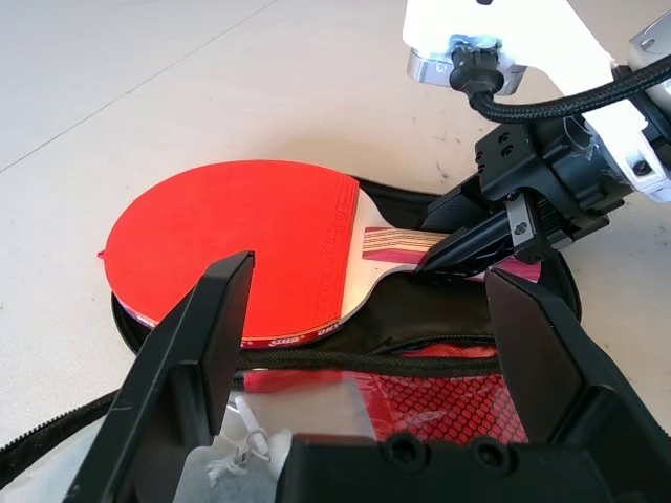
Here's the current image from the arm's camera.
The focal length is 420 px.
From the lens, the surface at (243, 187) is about 27 cm away.
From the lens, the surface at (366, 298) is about 23 cm away.
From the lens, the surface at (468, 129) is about 35 cm away.
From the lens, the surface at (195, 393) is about 8 cm away.
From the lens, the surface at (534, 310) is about 10 cm away.
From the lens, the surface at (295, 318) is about 21 cm away.
